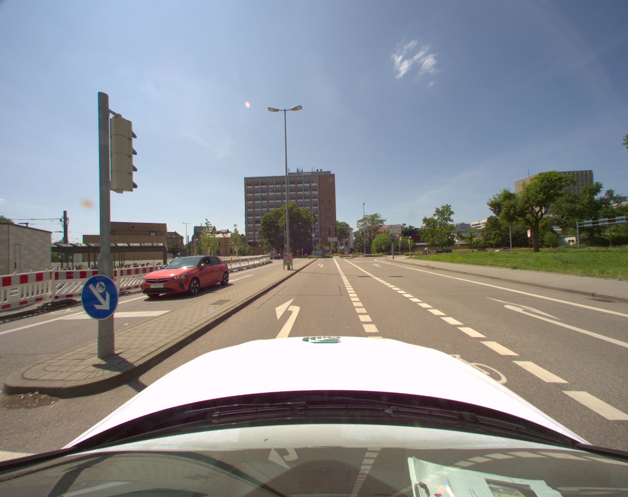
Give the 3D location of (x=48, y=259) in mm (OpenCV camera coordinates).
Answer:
(-13446, 609, 11704)

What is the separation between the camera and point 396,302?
22.3ft

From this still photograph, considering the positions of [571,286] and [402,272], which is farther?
[402,272]

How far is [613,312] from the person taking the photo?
18.7ft

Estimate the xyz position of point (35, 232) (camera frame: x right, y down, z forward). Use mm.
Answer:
(-12747, -652, 10571)

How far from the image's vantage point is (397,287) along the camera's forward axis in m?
9.66

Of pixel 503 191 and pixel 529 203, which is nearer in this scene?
pixel 529 203

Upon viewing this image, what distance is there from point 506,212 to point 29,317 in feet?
146

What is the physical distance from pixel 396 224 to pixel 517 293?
93.3 feet

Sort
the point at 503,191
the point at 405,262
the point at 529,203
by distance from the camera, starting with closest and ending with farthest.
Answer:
the point at 405,262
the point at 529,203
the point at 503,191

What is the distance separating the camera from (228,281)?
11345 mm

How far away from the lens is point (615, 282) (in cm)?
900

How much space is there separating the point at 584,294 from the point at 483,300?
4.06 meters

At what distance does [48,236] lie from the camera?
1179 centimetres

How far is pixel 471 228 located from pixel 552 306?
263 feet

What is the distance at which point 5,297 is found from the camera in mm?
8876

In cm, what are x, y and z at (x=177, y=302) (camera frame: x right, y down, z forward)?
(-445, 171, 741)

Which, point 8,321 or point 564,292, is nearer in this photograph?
point 8,321

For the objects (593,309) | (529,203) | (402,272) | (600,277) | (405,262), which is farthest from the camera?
(529,203)

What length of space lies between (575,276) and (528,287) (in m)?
3.90

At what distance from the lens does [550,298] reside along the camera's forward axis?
7.31 meters

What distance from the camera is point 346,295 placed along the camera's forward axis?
26.2 feet

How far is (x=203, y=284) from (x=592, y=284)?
14.8 metres
